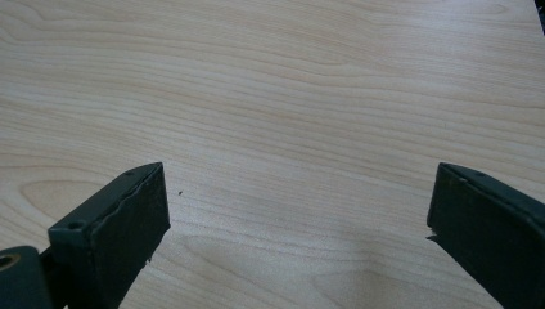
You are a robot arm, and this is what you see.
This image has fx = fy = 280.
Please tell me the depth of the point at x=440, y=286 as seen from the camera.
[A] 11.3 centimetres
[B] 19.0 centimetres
[A]
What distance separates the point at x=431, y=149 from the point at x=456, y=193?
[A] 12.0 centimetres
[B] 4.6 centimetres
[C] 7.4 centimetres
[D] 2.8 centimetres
[C]
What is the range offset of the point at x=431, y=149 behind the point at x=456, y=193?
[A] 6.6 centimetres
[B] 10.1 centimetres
[A]
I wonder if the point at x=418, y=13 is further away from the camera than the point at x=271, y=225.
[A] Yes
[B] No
[A]
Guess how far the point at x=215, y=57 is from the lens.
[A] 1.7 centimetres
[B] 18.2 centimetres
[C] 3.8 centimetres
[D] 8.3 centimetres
[B]
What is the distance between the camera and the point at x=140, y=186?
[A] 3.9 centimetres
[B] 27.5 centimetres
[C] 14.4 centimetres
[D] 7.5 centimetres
[D]
